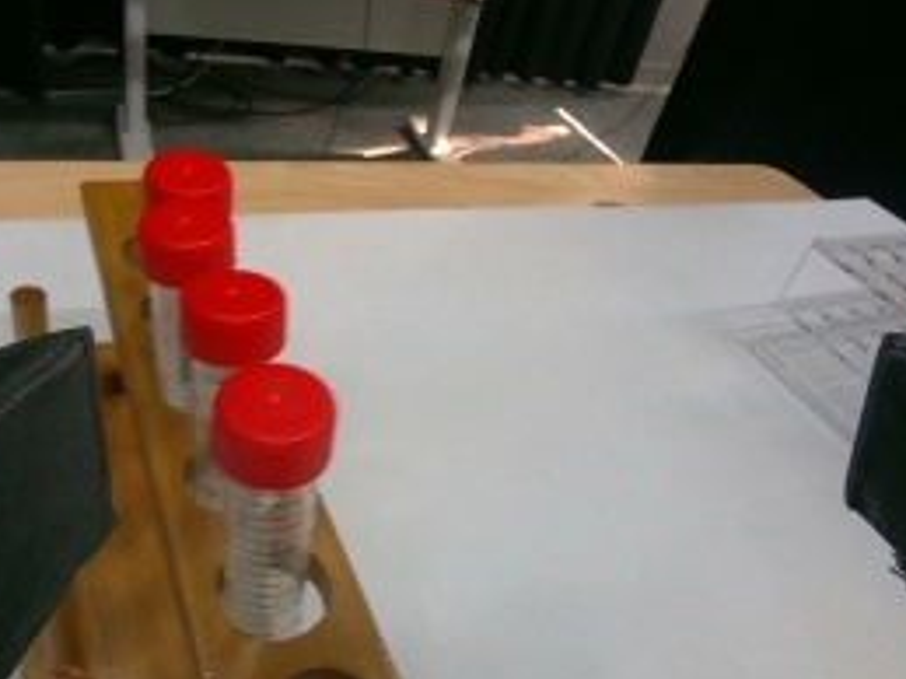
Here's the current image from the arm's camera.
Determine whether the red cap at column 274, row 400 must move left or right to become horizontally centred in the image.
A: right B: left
A
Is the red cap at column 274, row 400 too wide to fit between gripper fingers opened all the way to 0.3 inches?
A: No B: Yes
B
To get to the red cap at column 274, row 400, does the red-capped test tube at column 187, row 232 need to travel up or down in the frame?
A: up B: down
B
